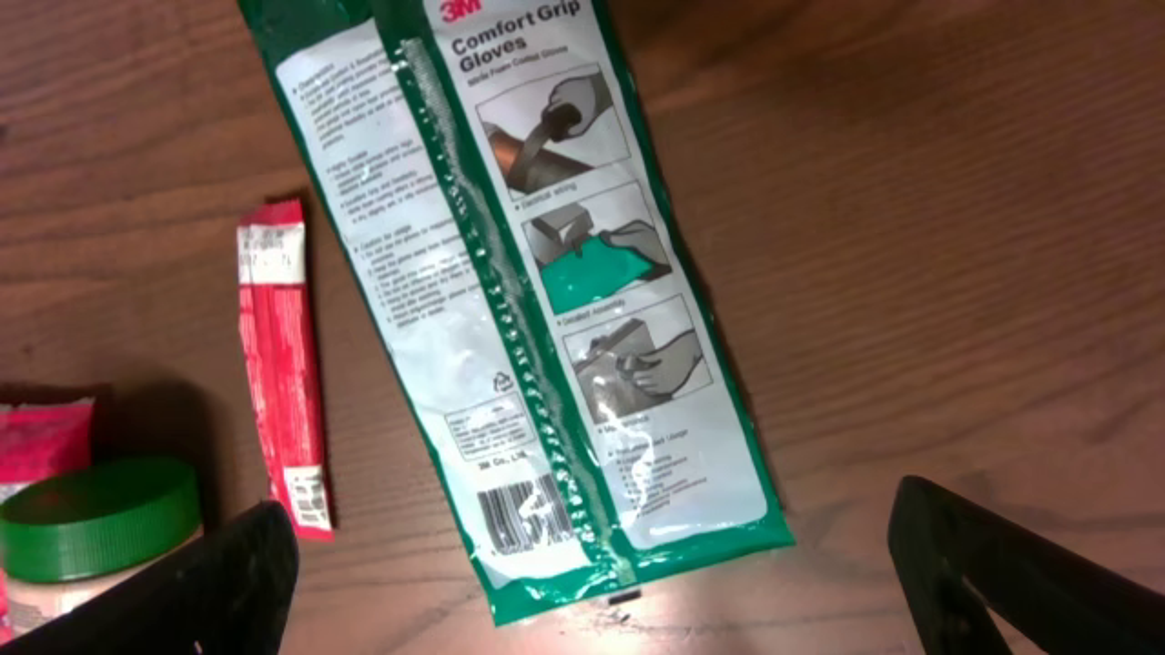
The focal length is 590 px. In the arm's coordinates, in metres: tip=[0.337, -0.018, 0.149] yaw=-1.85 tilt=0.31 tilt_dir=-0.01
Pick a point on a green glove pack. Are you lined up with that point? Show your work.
Green glove pack: at (459, 100)
Spot straight below the gripper: (609, 365)
Error right in the image ≈ -0.058 m
Error up in the image ≈ 0.102 m
Image right, in the arm's axes = (cos(yaw), sin(yaw)) = (cos(-1.85), sin(-1.85)) = (-0.276, -0.961)
Image up, in the arm's axes = (-sin(yaw), cos(yaw)) = (0.961, -0.276)
Move = error right × image right + error up × image up = -0.058 × (-0.276, -0.961) + 0.102 × (0.961, -0.276) = (0.114, 0.028) m
Goal = tip + move = (0.337, -0.018) + (0.114, 0.028) = (0.451, 0.010) m
Distance to move = √(0.114² + 0.028²) = 0.117 m
Lined up (within 0.02 m)? 0.117 ≥ 0.02, so no
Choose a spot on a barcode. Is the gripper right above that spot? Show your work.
Barcode: at (528, 521)
Spot straight below the gripper: (609, 365)
Error right in the image ≈ -0.033 m
Error up in the image ≈ -0.071 m
Image right, in the arm's axes = (cos(yaw), sin(yaw)) = (cos(-1.85), sin(-1.85)) = (-0.276, -0.961)
Image up, in the arm's axes = (-sin(yaw), cos(yaw)) = (0.961, -0.276)
Move = error right × image right + error up × image up = -0.033 × (-0.276, -0.961) + (-0.071) × (0.961, -0.276) = (-0.059, 0.051) m
Goal = tip + move = (0.337, -0.018) + (-0.059, 0.051) = (0.278, 0.033) m
Distance to move = √((-0.059)² + 0.051²) = 0.078 m
Lined up (within 0.02 m)? 0.078 ≥ 0.02, so no
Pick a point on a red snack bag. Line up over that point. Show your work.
Red snack bag: at (273, 230)
Spot straight below the gripper: (609, 365)
Error right in the image ≈ -0.140 m
Error up in the image ≈ 0.052 m
Image right, in the arm's axes = (cos(yaw), sin(yaw)) = (cos(-1.85), sin(-1.85)) = (-0.276, -0.961)
Image up, in the arm's axes = (-sin(yaw), cos(yaw)) = (0.961, -0.276)
Move = error right × image right + error up × image up = -0.140 × (-0.276, -0.961) + 0.052 × (0.961, -0.276) = (0.089, 0.120) m
Goal = tip + move = (0.337, -0.018) + (0.089, 0.120) = (0.426, 0.102) m
Distance to move = √(0.089² + 0.120²) = 0.149 m
Lined up already (within 0.02 m)? 0.149 ≥ 0.02, so no
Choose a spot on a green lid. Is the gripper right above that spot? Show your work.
Green lid: at (102, 517)
Spot straight below the gripper: (609, 365)
Error right in the image ≈ -0.194 m
Error up in the image ≈ -0.059 m
Image right, in the arm's axes = (cos(yaw), sin(yaw)) = (cos(-1.85), sin(-1.85)) = (-0.276, -0.961)
Image up, in the arm's axes = (-sin(yaw), cos(yaw)) = (0.961, -0.276)
Move = error right × image right + error up × image up = -0.194 × (-0.276, -0.961) + (-0.059) × (0.961, -0.276) = (-0.003, 0.203) m
Goal = tip + move = (0.337, -0.018) + (-0.003, 0.203) = (0.334, 0.185) m
Distance to move = √((-0.003)² + 0.203²) = 0.203 m
Lined up (within 0.02 m)? 0.203 ≥ 0.02, so no
